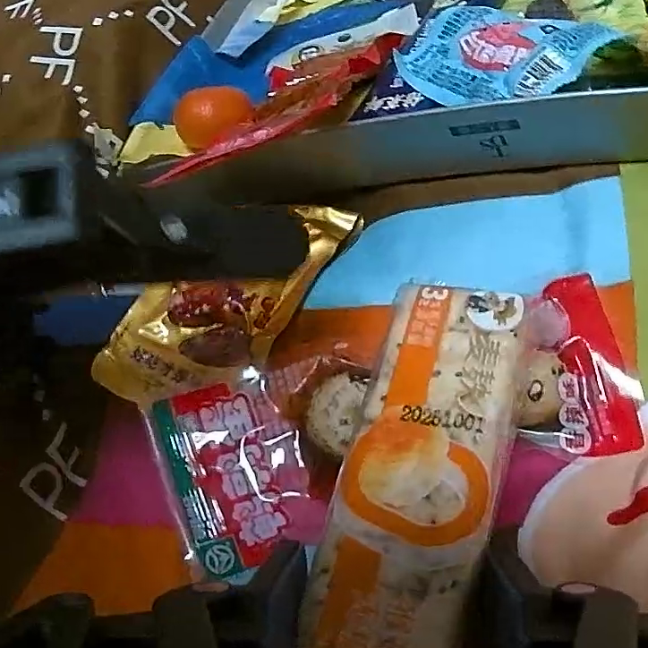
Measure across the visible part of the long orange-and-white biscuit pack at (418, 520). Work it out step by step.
True size ≈ 3.2 cm
Opposite edges: (331, 498), (489, 538)
Size in the image = √((489 - 331)² + (538 - 498)²) = 163 px
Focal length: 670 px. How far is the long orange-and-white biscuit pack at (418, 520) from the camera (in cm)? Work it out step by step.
Depth = focal length × true size / size in the image = 670 × 3.2 / 163 = 13.2 cm
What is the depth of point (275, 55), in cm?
32.6
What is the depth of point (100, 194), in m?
0.108
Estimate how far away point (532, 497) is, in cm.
18.5
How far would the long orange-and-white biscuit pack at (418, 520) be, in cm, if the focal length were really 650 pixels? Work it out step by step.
Depth = focal length × true size / size in the image = 650 × 3.2 / 163 = 12.8 cm
